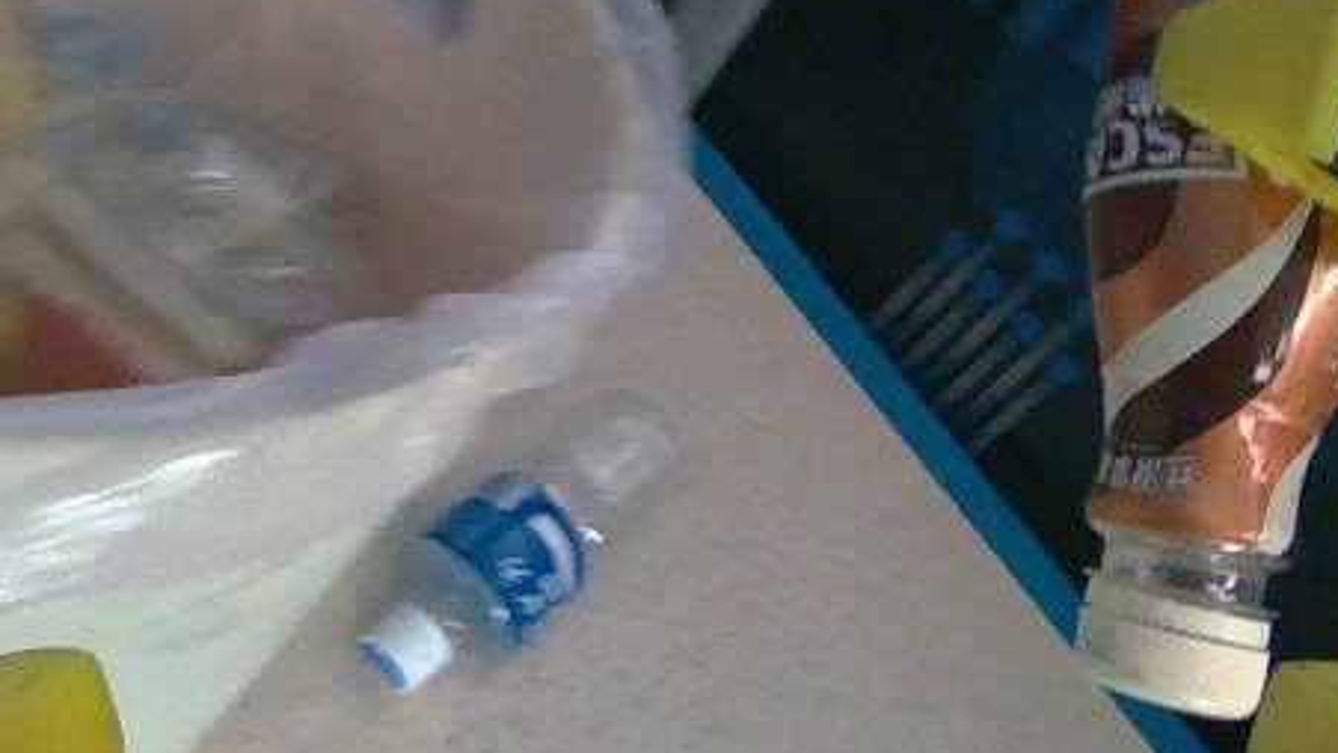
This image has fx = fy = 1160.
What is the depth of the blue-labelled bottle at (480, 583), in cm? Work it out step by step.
Physical size ≈ 16.3 cm
Endpoints: (382, 675), (662, 415)
Size in the image = √((662 − 382)² + (675 − 415)²) = 382 px
Distance from the camera = focal length × physical size ÷ size in the image = 1160 × 16.3 ÷ 382 = 49.5 cm
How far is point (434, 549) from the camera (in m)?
0.466
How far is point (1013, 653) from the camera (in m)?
0.675
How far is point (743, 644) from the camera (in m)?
0.574
